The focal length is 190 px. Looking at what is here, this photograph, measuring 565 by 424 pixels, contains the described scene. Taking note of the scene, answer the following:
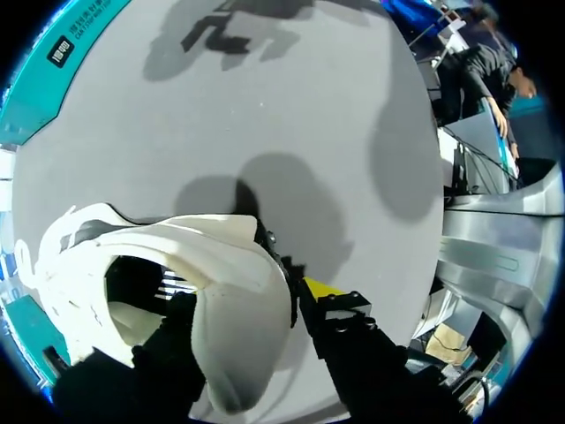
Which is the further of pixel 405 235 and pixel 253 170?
pixel 405 235

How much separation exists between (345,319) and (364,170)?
142 mm

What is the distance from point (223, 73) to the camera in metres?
0.144

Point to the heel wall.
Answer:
(222, 256)

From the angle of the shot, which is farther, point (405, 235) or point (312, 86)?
point (405, 235)

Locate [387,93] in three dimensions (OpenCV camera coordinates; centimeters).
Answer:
(13.7, -14.6, 16.7)

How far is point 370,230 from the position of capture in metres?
0.169

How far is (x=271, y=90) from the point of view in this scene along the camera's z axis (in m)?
0.151

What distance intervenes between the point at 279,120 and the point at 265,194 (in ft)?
0.224

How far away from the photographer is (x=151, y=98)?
0.443 ft

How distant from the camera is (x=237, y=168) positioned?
0.151m

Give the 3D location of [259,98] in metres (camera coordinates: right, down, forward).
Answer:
(-0.015, -0.104, 0.150)

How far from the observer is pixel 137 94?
0.131 metres

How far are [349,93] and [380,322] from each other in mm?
274

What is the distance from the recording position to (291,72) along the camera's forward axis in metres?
0.152

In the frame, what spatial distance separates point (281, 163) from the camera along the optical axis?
0.155 metres

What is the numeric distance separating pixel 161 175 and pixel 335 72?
0.208 metres
